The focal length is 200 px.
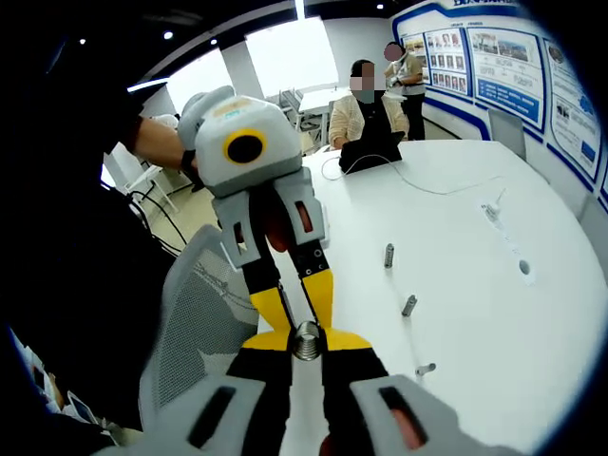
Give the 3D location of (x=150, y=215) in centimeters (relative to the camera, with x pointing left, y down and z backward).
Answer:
(292.5, -37.3, -285.7)

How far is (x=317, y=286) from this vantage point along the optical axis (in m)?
0.127

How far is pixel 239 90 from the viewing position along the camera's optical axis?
3.367 m

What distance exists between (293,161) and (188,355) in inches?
13.52

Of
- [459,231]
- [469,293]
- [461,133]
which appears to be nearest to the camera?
[469,293]

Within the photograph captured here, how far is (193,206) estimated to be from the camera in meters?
2.527

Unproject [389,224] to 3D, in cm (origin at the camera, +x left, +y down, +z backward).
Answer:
(-18.8, -2.4, -43.1)

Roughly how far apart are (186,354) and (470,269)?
1.798 feet

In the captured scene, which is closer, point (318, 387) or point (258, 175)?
point (258, 175)

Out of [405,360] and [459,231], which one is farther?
[459,231]

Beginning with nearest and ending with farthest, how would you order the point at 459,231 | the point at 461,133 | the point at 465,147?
the point at 459,231, the point at 465,147, the point at 461,133

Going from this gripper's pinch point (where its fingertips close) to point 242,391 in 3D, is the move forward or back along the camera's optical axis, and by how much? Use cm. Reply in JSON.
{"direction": "back", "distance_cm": 7.9}

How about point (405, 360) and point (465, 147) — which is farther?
point (465, 147)

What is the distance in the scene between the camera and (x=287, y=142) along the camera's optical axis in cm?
11.9

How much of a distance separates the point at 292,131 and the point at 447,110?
3.547 meters

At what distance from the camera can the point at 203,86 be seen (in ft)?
10.329

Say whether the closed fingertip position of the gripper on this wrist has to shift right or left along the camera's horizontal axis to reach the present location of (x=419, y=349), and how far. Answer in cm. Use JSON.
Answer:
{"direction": "right", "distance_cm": 16.9}

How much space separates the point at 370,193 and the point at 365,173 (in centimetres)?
11.6

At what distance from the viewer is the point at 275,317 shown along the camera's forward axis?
0.122m

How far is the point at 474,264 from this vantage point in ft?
0.978

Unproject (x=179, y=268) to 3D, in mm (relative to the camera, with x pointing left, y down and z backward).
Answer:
(222, 57, -290)

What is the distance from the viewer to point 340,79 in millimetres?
3299

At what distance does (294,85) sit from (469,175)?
13.980 feet

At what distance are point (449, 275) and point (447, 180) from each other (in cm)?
34.7

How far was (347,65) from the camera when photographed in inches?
120.21

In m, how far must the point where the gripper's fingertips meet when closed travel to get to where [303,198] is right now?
0.092

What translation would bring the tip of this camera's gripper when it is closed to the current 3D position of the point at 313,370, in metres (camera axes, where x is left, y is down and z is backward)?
(-0.004, 0.148, -0.134)
